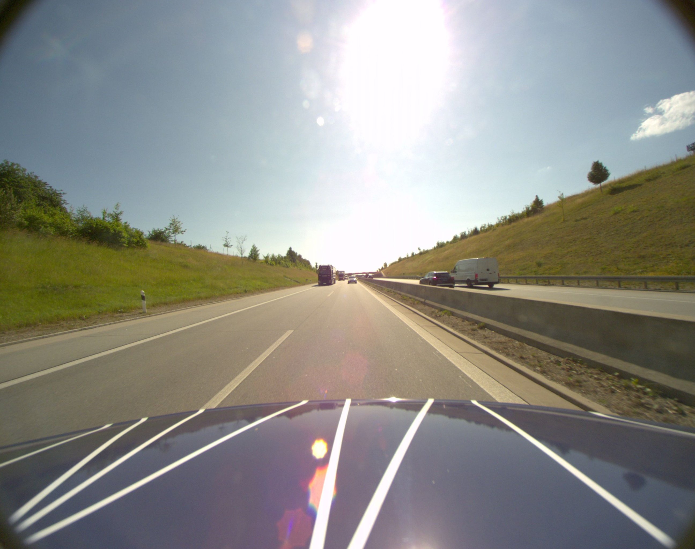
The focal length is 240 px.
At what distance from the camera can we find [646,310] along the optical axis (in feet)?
26.4

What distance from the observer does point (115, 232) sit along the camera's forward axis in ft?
67.3

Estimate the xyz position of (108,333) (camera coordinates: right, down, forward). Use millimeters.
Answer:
(-8356, 1949, 8492)

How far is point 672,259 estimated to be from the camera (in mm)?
16059

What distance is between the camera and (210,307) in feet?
49.7

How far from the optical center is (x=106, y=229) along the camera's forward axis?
775 inches

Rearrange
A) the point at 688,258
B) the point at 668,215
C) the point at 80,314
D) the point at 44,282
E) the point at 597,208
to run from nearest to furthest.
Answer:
1. the point at 80,314
2. the point at 44,282
3. the point at 688,258
4. the point at 668,215
5. the point at 597,208

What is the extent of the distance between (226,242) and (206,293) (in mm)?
33214

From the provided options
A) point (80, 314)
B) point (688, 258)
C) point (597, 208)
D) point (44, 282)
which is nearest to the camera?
point (80, 314)

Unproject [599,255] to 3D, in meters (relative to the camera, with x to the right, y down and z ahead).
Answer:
(22.50, -1.96, 21.87)

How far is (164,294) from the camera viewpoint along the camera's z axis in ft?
51.6

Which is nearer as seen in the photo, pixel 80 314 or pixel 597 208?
pixel 80 314

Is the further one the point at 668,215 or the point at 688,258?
the point at 668,215

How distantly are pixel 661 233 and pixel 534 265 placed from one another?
30.9 ft

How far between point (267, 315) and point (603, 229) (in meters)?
36.7

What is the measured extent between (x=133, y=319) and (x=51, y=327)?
2479 millimetres

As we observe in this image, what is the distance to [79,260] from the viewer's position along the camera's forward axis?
15.2 m

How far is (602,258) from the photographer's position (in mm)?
21047

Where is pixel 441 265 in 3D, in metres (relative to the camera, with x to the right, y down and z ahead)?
(23.26, -2.86, 61.39)

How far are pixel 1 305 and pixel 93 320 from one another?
246cm

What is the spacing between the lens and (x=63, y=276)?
12.5 meters

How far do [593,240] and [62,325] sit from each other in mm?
40741

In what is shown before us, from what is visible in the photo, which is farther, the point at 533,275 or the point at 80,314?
the point at 533,275
